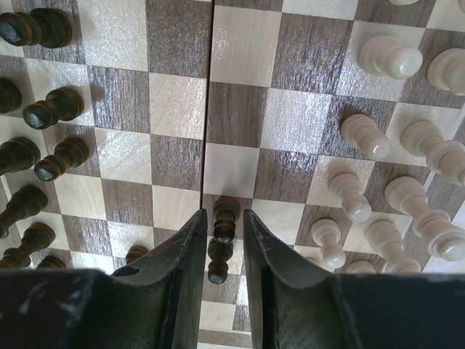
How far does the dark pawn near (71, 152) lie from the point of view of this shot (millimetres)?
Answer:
Close to 144mm.
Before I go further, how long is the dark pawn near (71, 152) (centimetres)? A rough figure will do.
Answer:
It comes to about 3cm.
